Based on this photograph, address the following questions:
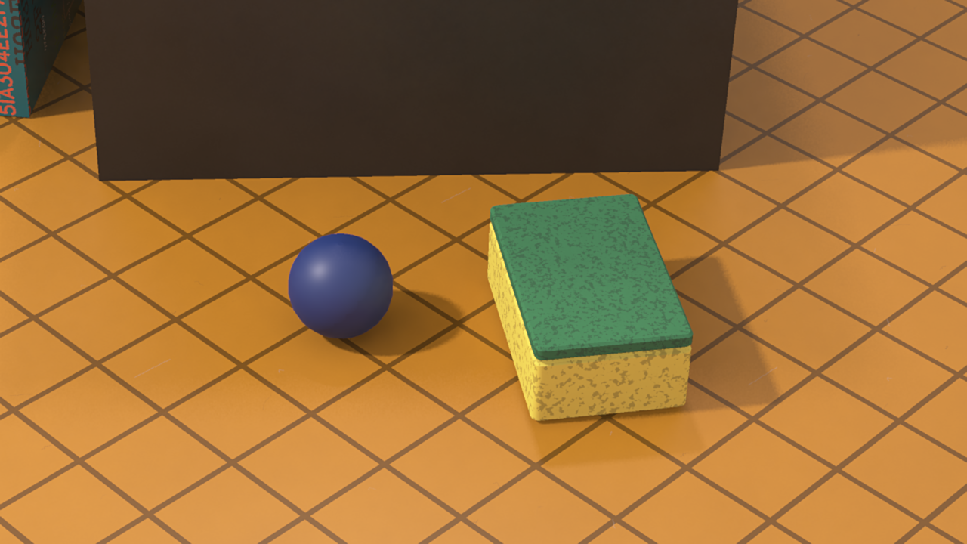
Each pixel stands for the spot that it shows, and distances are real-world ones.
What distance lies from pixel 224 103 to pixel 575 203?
0.15 meters

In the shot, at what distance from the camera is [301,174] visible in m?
0.96

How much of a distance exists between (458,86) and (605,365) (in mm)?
164

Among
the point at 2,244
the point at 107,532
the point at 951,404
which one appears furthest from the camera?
the point at 2,244

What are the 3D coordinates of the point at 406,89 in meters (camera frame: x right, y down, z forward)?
(-0.031, -0.074, 0.941)

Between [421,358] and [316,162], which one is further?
[316,162]

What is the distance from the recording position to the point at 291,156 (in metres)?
0.96

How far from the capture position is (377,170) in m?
0.96

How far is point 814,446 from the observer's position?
839 mm

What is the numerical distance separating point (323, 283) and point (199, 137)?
12.5cm

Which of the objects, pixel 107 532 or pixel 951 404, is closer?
pixel 107 532

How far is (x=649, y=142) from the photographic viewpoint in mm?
966

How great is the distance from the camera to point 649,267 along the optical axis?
86.3cm

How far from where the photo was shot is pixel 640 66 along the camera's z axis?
943mm

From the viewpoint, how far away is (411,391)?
856 millimetres

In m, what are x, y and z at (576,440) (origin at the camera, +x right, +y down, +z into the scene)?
(0.034, 0.061, 0.838)

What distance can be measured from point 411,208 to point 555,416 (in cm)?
14.4
